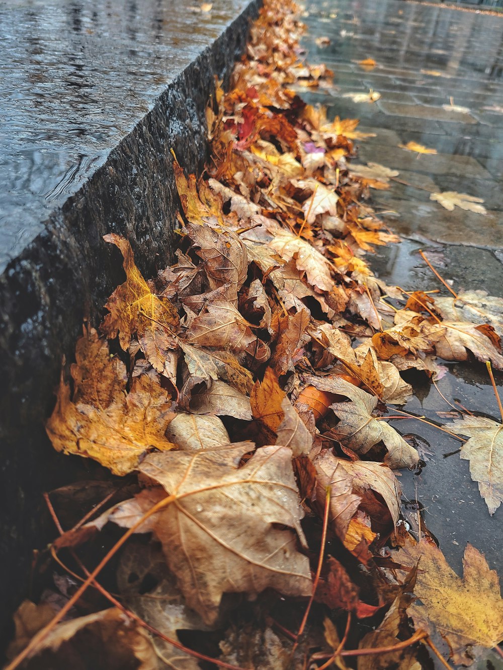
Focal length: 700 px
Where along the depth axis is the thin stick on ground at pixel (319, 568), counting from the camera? I'd say 37.2 cm.
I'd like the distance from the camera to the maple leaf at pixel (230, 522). The camera is 35.2 cm from the maple leaf at pixel (230, 522).
